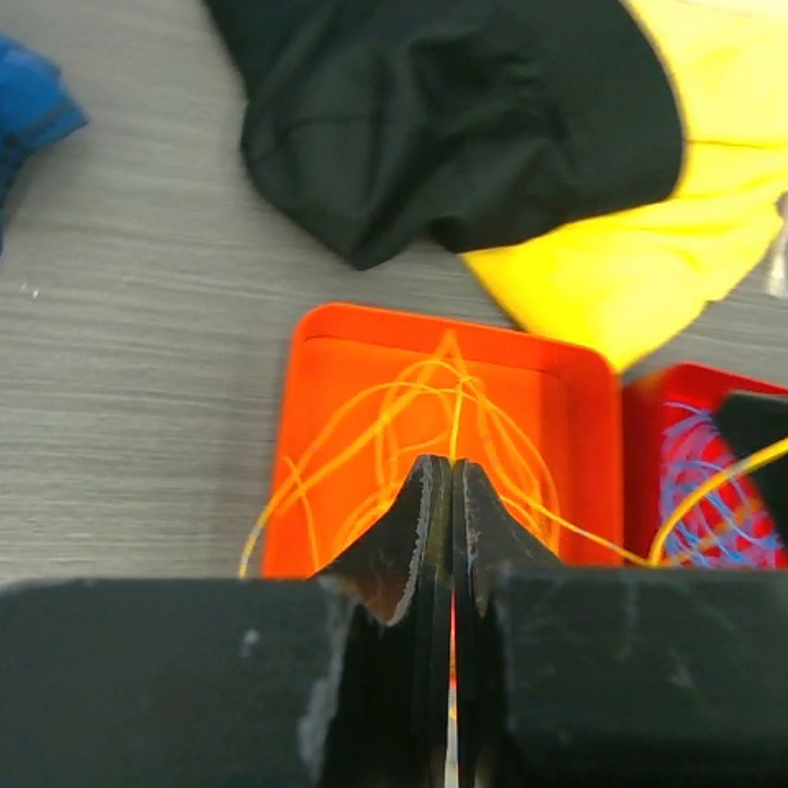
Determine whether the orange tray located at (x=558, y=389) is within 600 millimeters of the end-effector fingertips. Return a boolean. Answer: true
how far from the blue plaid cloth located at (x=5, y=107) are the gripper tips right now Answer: 290 millimeters
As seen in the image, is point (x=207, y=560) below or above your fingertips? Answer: below
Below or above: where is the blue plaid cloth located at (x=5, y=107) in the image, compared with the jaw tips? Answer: above
